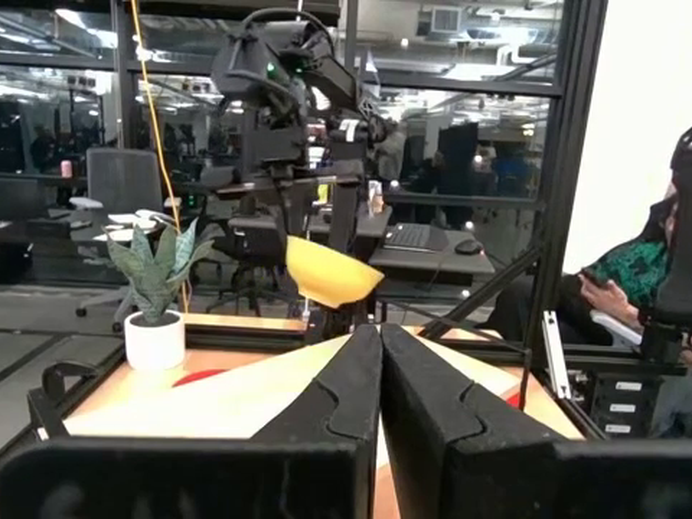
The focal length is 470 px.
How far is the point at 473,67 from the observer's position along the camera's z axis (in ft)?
11.91

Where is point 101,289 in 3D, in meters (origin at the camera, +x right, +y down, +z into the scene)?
(-2.168, 0.262, 4.064)

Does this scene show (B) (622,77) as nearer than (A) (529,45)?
Yes

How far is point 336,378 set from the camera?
7.5 centimetres

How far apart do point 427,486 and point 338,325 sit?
78.4 cm

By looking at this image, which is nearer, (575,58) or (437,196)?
(575,58)

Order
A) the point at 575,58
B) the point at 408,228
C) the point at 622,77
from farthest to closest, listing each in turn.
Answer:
the point at 622,77, the point at 408,228, the point at 575,58

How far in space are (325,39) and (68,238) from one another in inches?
80.55

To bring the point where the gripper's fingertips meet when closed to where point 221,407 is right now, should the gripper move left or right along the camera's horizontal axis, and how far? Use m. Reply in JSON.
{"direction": "left", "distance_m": 0.125}

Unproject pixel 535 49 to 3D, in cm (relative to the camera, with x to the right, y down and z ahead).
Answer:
(146.6, -162.4, 362.7)

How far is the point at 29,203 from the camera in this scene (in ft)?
8.16

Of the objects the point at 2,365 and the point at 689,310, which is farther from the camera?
the point at 2,365

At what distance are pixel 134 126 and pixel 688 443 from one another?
3919mm

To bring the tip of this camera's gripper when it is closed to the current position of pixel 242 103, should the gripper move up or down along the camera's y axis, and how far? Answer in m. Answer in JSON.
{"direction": "up", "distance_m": 0.198}

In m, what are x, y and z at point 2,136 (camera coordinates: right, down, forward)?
(-2.704, -0.969, 3.578)

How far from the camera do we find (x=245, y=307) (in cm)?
381.5

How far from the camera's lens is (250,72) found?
492 mm

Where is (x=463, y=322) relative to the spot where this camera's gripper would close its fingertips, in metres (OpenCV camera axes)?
(0.213, 0.098, 0.774)

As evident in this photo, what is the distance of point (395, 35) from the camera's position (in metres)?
3.58

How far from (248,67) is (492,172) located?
11.081ft

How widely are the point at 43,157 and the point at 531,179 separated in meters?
3.82

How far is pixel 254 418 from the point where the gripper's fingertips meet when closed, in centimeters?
34.0

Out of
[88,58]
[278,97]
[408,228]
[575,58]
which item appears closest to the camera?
[278,97]

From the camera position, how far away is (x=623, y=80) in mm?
2390

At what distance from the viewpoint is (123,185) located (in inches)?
132.86

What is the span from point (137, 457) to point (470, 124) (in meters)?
3.79

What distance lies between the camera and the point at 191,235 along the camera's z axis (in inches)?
33.47
